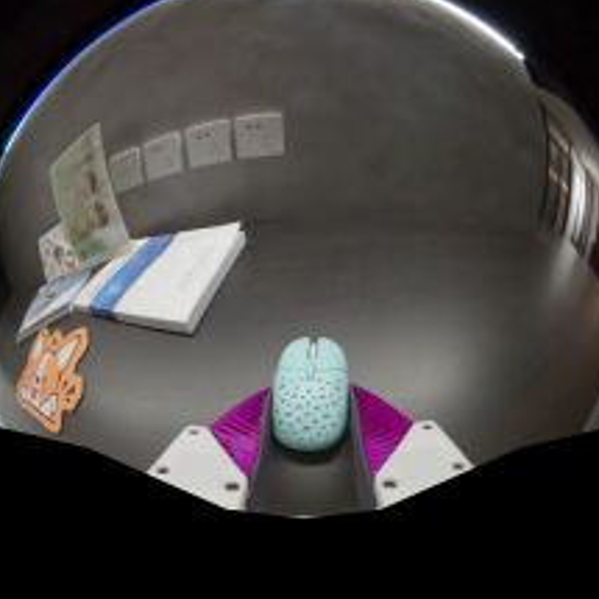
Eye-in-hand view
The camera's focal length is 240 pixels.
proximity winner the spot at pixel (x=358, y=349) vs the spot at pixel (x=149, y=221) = The spot at pixel (x=358, y=349).
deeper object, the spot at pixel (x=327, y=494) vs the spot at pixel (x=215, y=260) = The spot at pixel (x=215, y=260).
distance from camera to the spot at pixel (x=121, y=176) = 37.2 cm.
